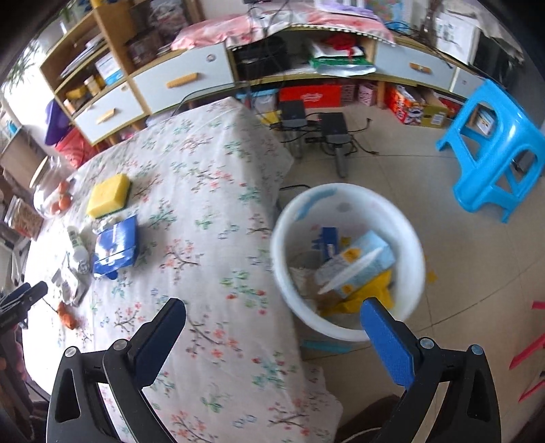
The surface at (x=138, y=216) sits 10.3 inches from the camera.
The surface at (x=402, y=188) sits 23.4 inches from the camera.
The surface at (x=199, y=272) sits 8.5 inches from the camera.
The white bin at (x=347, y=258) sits 10.7 inches from the camera.
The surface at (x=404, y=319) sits 7.2 inches from the camera.
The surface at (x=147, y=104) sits 23.6 inches from the camera.
